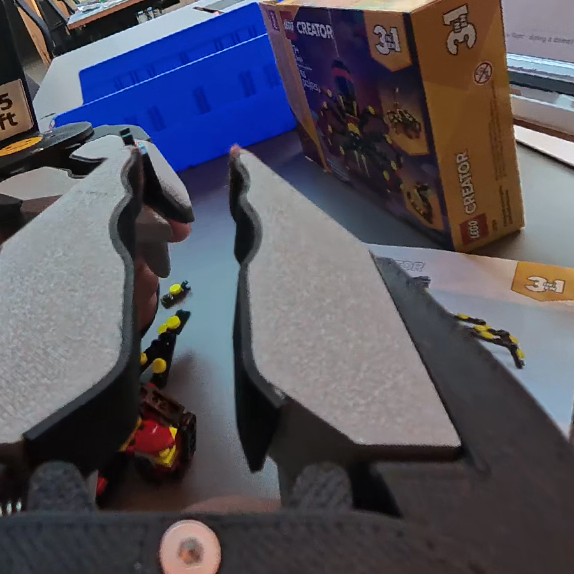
How far apart, point to point, are point (73, 476) and point (369, 44)?
A) 0.26 meters
B) 0.43 meters
C) 0.10 meters
D) 0.16 meters
Answer: A) 0.26 meters
Is the camera more than 0.05 meters away from point (476, 385)?
A) No
B) Yes
Answer: B) Yes
Point (369, 44) is how far from the camera?
A) 0.49 meters
B) 0.27 meters
C) 1.71 meters
D) 0.92 meters
Answer: B) 0.27 meters
Is it point (225, 478) or point (321, 411) that's farther from the camera?
A) point (321, 411)
B) point (225, 478)
Answer: B) point (225, 478)
